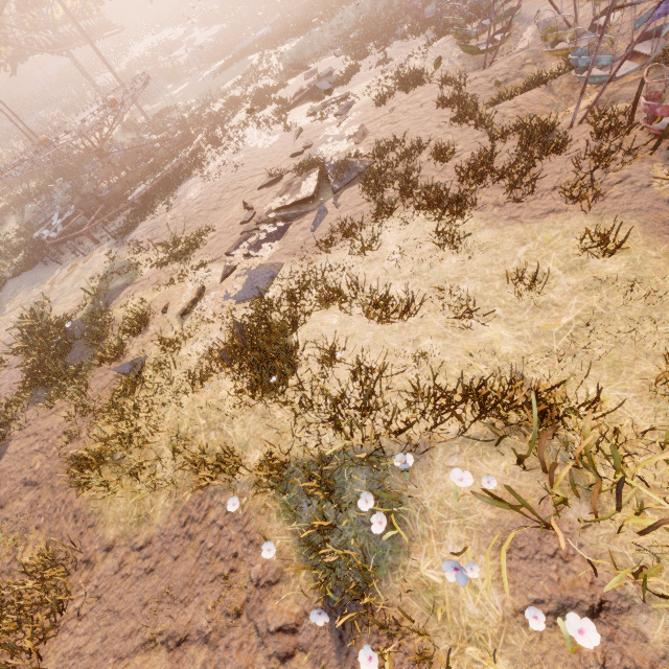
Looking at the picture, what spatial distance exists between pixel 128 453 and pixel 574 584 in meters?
7.18

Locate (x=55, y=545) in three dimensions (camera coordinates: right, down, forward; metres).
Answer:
(-5.46, 4.13, 6.56)

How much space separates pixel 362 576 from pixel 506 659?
157 cm

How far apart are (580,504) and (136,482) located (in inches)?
275

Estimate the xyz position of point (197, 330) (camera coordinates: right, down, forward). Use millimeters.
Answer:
(-3753, -100, 9133)

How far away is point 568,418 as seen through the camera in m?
4.31

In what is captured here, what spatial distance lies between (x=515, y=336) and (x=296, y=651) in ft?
17.6

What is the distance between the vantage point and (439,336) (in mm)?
6184

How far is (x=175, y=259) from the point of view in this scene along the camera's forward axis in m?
12.5

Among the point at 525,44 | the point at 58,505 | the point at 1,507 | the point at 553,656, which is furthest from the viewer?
the point at 525,44

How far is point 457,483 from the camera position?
3807 millimetres

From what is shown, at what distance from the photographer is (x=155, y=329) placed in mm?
9203

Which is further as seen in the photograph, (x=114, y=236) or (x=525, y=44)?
(x=114, y=236)

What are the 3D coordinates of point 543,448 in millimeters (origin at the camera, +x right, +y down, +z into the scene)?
(2361, 1296, 3787)

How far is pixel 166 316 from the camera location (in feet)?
32.4

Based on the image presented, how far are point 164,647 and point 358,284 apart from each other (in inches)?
266

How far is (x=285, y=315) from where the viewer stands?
24.7 feet

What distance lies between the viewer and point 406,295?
7.09 m

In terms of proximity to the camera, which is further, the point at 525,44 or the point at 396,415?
the point at 525,44

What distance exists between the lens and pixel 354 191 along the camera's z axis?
34.4ft

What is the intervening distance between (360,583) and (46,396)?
10714 millimetres

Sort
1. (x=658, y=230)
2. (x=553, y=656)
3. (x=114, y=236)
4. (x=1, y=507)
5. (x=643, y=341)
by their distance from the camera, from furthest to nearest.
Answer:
1. (x=114, y=236)
2. (x=1, y=507)
3. (x=658, y=230)
4. (x=643, y=341)
5. (x=553, y=656)
